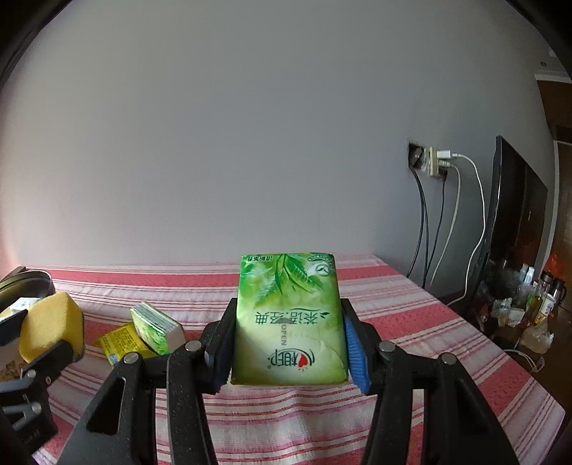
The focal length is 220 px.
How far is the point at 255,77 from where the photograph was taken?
329 millimetres

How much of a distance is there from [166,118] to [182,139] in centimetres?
5.9

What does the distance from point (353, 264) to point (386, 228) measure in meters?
0.141

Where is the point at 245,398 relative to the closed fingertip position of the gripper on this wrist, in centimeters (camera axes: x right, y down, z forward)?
(-3.9, 9.2, 2.3)

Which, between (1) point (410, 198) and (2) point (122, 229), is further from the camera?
(1) point (410, 198)

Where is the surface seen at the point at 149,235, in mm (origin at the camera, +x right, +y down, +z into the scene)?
(-283, -24, 385)

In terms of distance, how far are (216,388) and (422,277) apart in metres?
0.660

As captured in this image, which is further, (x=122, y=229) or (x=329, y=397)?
(x=122, y=229)

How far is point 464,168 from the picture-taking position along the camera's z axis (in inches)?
19.41

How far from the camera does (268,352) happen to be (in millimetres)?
86

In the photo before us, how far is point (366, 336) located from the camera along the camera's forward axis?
8.0cm

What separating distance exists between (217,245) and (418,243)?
1.659 ft

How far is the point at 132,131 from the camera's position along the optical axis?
30.6 centimetres

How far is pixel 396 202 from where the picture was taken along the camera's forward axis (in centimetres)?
48.2

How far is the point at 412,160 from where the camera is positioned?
0.460 m

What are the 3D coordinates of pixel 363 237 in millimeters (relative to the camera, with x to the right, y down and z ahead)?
(171, -22, 490)

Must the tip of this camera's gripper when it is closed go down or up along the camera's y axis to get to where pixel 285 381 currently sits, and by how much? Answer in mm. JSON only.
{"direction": "down", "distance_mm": 20}

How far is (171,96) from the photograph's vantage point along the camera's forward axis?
0.997ft

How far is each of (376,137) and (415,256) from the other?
0.969ft

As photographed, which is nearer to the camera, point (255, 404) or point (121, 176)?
point (255, 404)

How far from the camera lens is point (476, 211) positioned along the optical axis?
555 mm

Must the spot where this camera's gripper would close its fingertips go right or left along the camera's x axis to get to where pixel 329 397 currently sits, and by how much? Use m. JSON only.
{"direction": "right", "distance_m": 0.033}

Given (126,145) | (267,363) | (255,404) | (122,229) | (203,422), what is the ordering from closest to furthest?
(203,422)
(267,363)
(255,404)
(126,145)
(122,229)

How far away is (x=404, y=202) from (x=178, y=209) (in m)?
0.510

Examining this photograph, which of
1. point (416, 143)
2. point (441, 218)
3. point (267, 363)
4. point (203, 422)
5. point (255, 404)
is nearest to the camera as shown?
point (203, 422)

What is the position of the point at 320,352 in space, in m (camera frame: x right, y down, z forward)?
(0.013, 0.045, 0.086)

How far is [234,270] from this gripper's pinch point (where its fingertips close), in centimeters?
28.4
